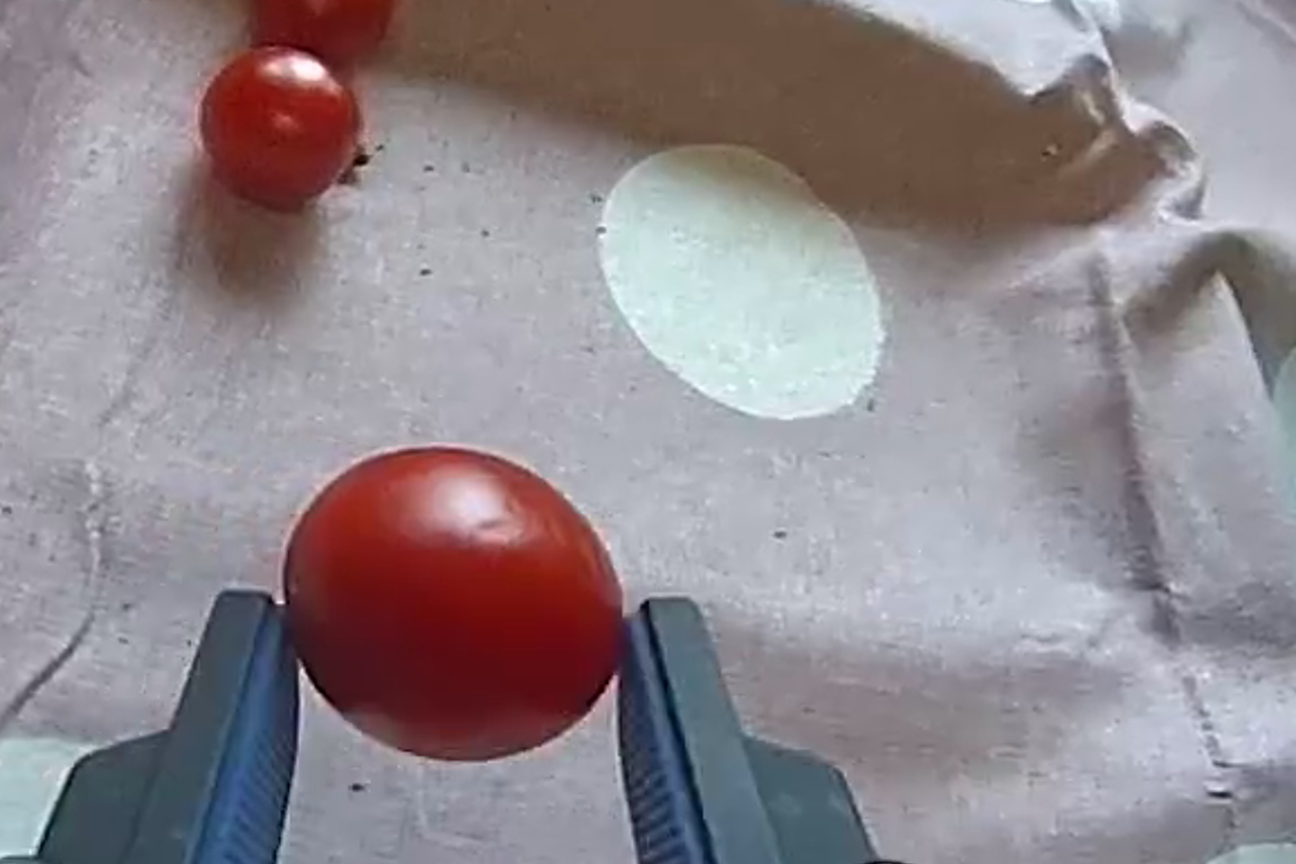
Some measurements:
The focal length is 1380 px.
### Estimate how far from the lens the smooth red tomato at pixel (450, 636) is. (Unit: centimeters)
10.9 cm

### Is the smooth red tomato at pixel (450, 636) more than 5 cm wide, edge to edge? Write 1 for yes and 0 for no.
0

